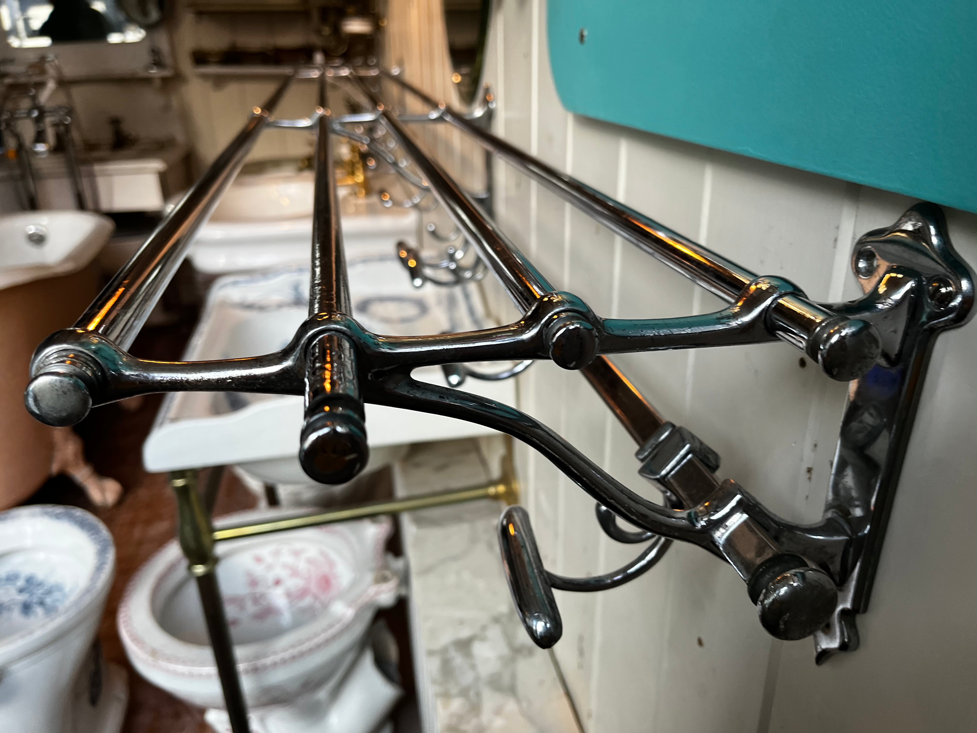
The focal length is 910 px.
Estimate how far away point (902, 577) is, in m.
0.467
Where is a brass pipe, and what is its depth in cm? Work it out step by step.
Pixel: (375, 510)
Endpoints: (214, 537), (516, 487)
Apparent size = sqrt((516 - 214)**2 + (537 - 487)**2) = 306 px
Real size ~ 42.0 cm
Distance from the camera = focal length * real size / apparent size = 910 * 42.0 / 306 = 124.9 cm
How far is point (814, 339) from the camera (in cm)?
39.9
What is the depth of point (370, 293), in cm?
133.9
